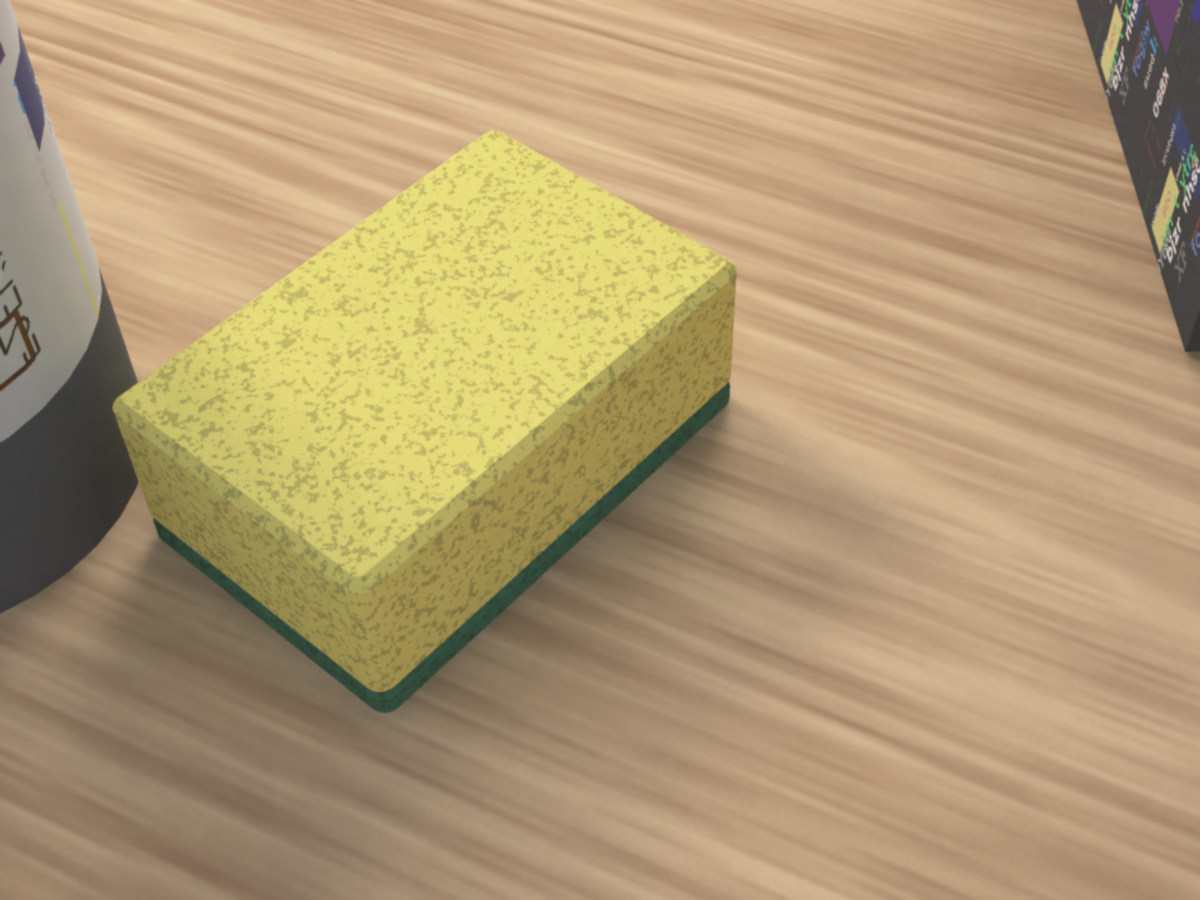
In this picture, how far from the camera is the sponge seen at 433,411? Answer in a sentence.
That's 29.8 cm.

Find the depth of the point at 323,473. Answer in a sentence.
I'd estimate 29.0 cm.

Now find how far the point at 518,467 is from the sponge seen at 433,411. Tell me briefly.
Just about 1.9 cm.

Work out how far the point at 400,77 is from the camera's viewpoint. Tell me briefly.
Roughly 42.4 cm from the viewpoint.

